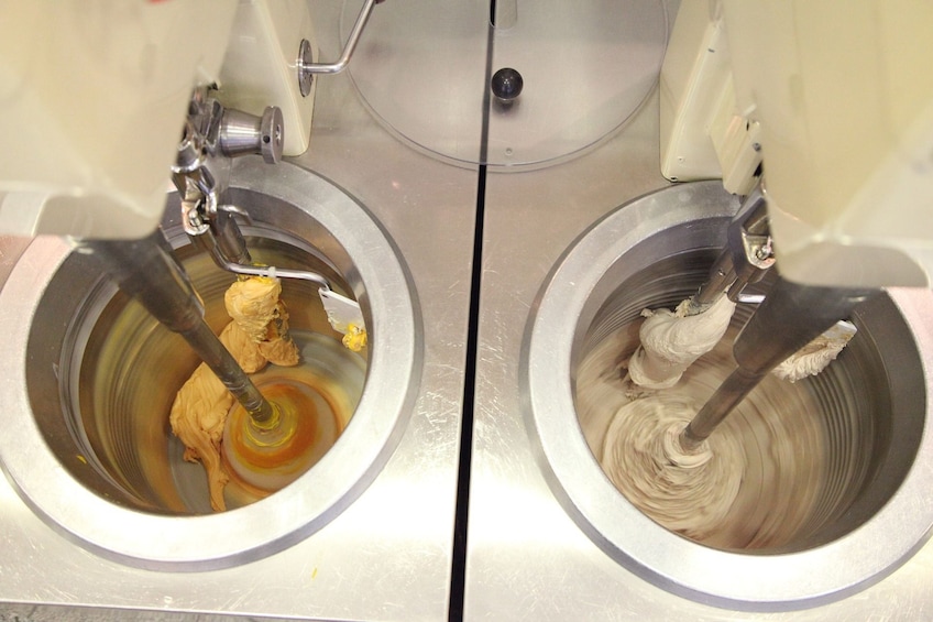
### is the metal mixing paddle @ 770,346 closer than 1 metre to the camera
Yes.

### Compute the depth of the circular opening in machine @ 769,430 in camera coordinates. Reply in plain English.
Approximately 1.096 metres.

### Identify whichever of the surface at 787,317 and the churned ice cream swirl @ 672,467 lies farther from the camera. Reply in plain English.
The more distant is the churned ice cream swirl @ 672,467.

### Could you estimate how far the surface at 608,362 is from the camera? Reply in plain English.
1.138 metres, roughly.

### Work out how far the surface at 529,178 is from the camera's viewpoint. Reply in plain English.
It's about 0.990 metres away.

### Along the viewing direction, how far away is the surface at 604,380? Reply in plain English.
1.140 metres.

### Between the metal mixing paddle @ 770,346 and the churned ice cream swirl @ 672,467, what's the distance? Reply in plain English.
I get 0.285 metres.

